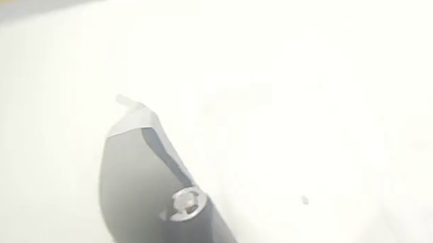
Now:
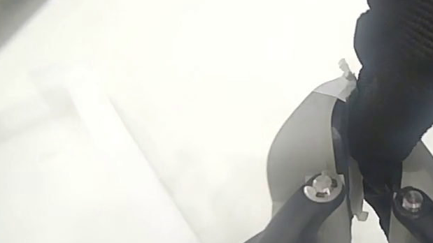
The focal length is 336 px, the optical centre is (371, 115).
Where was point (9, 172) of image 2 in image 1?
[275, 118]
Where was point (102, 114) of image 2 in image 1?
[328, 94]
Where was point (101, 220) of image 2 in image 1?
[327, 159]
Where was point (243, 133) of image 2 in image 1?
[417, 125]
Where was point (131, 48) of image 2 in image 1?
[344, 56]
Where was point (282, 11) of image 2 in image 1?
out of view
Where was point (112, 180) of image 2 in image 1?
[334, 136]
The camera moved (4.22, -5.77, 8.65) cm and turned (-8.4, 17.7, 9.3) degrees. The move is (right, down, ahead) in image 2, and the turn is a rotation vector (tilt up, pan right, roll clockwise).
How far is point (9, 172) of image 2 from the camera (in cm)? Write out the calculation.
In image 1: (275, 118)
Lens distortion: too large to triangulate
Depth ≈ 20.4 cm
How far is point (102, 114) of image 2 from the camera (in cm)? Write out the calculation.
In image 1: (328, 94)
Lens distortion: too large to triangulate
Depth ≈ 25.2 cm
